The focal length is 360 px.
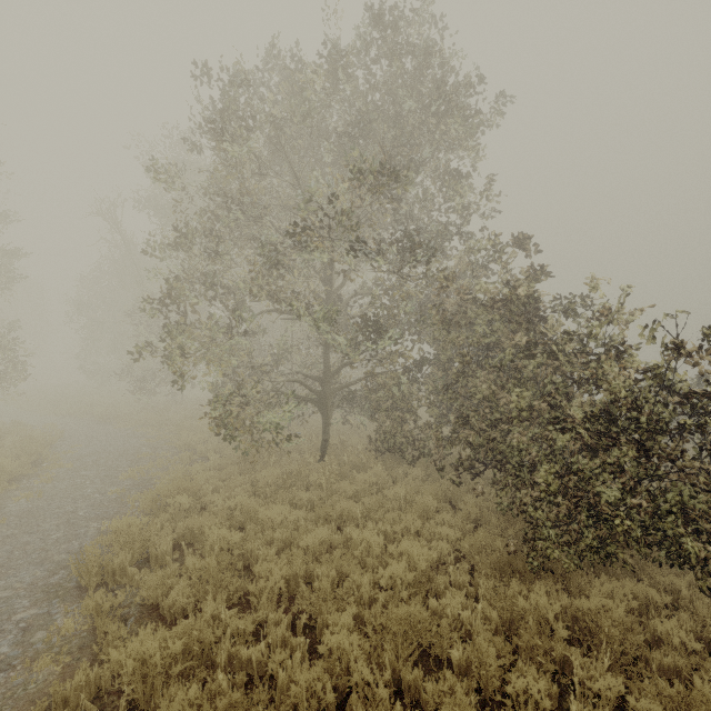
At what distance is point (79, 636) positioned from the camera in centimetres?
452

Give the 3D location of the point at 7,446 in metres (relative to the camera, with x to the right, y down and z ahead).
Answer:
(-11.86, 3.08, 12.11)

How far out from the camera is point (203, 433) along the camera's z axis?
13.7 meters

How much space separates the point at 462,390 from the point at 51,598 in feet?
27.8

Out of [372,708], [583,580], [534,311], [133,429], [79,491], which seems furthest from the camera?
[133,429]

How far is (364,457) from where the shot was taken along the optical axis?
1073cm

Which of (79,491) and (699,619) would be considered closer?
(699,619)

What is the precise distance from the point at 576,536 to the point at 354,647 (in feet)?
11.1

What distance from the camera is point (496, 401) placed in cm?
809

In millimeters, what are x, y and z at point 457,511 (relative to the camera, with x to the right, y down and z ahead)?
(2435, 3739, 8516)

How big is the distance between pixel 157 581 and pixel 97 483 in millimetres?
6258

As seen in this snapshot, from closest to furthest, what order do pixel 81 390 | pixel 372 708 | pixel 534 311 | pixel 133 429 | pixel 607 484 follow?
pixel 372 708 < pixel 607 484 < pixel 534 311 < pixel 133 429 < pixel 81 390

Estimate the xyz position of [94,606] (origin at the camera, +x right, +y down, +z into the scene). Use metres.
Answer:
(-3.27, 3.15, 4.46)

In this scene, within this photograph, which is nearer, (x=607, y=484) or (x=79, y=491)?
(x=607, y=484)

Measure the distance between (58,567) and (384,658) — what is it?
562 cm

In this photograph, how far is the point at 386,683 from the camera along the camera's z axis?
12.8 feet

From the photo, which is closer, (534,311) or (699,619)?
(699,619)

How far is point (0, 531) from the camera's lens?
23.1 ft

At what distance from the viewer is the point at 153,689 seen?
348 cm

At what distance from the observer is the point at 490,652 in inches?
154

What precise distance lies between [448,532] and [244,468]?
20.0 ft

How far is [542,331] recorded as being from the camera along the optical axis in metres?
6.25

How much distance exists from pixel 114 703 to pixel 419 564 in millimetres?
3925
